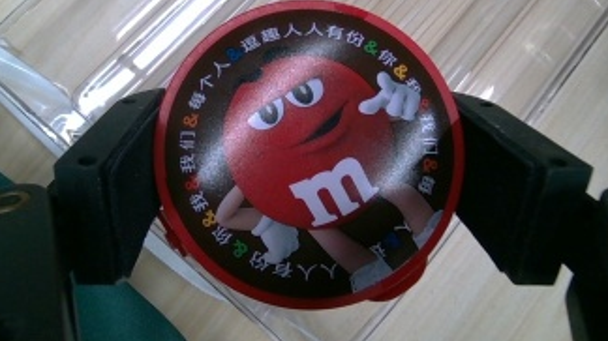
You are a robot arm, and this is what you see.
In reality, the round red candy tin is 6.3 centimetres wide.
